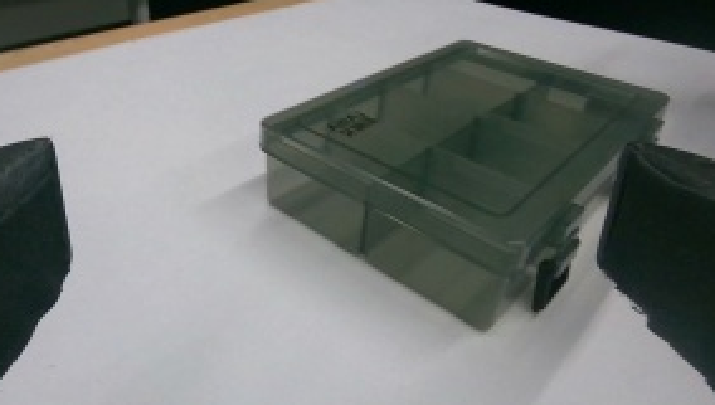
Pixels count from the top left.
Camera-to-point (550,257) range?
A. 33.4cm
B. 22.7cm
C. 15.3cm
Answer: B. 22.7cm
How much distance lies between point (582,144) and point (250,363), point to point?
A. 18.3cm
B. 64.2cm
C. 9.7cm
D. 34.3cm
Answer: A. 18.3cm
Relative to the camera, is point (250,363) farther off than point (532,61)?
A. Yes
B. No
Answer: B. No
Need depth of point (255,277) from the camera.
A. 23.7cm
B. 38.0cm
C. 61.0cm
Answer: A. 23.7cm
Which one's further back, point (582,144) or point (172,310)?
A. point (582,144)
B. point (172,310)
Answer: A. point (582,144)
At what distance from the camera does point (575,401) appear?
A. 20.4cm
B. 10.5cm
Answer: A. 20.4cm
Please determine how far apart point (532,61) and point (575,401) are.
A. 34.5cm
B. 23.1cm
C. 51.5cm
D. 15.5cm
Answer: B. 23.1cm
